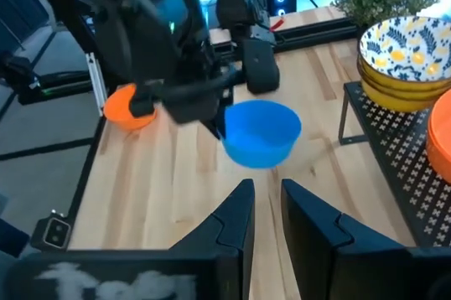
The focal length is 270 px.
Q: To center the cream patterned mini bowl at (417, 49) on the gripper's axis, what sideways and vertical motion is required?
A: right 21.0 cm, then up 5.2 cm
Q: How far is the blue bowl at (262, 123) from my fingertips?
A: 32.0 cm
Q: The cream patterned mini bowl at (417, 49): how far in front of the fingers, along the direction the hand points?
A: 27.8 cm
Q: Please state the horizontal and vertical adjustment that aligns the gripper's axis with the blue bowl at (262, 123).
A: right 1.2 cm, then down 5.8 cm
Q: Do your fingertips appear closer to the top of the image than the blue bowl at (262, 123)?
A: no
